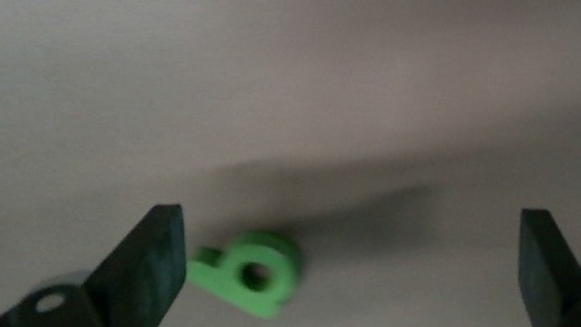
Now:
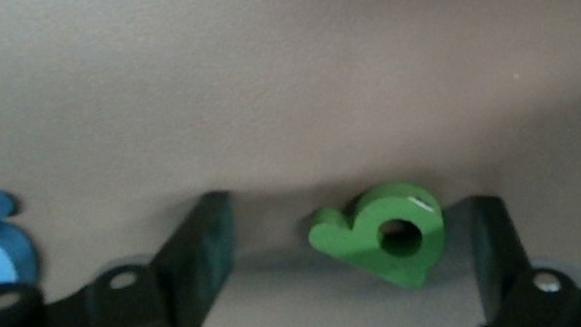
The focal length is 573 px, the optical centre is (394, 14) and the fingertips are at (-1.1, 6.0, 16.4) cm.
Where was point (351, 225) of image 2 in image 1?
[218, 264]
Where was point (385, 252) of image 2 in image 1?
[244, 287]
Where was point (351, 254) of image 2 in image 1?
[217, 287]
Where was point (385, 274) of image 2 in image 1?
[245, 305]
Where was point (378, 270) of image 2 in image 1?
[239, 301]
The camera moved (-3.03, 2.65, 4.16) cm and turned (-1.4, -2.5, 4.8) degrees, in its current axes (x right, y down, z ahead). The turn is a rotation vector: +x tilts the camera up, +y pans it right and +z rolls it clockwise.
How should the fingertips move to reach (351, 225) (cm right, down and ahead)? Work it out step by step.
In image 1: (218, 264)
Lens distortion: small
Without the rotation = (218, 264) rotated by (1.4, 2.5, -4.8) degrees = (267, 257)
Parallax in x = 267 - 351 = -84 px
Pixels from centre = 267 - 394 = -127 px
Depth = (focal length * move right - pixels from centre * move ahead) / parallax = (573 * (-3.03) - (-127) * 4.16) / (-84) = (-1736.19 - (-528.32)) / (-84) = -1207.87 / (-84) = 14.4 cm
Right of the camera = (x - centre x) * depth / focal length = (351 - 394) * 14.4 / 573 = -1.1 cm
Down from the camera = (y - centre y) * depth / focal length = (225 - 14) * 14.4 / 573 = 5.3 cm
From the fingertips = (right, down, depth) - fingertips = (-1.1, 5.3, 14.4) - (-1.1, 6.0, 16.4) = (0.0, -0.7, -2.0) cm
Would the fingertips close on that exact spot? yes
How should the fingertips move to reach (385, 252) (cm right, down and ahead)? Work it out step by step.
In image 1: (244, 287)
Lens distortion: small
Without the rotation = (244, 287) rotated by (1.4, 2.5, -4.8) degrees = (294, 278)
Parallax in x = 294 - 385 = -91 px
Pixels from centre = 294 - 394 = -100 px
Depth = (focal length * move right - pixels from centre * move ahead) / parallax = (573 * (-3.03) - (-100) * 4.16) / (-91) = (-1736.19 - (-416)) / (-91) = -1320.19 / (-91) = 14.5 cm
Right of the camera = (x - centre x) * depth / focal length = (385 - 394) * 14.5 / 573 = -0.2 cm
Down from the camera = (y - centre y) * depth / focal length = (252 - 14) * 14.5 / 573 = 6.0 cm
From the fingertips = (right, down, depth) - fingertips = (-0.2, 6.0, 14.5) - (-1.1, 6.0, 16.4) = (0.9, 0.0, -1.9) cm
Would the fingertips close on that exact spot? yes
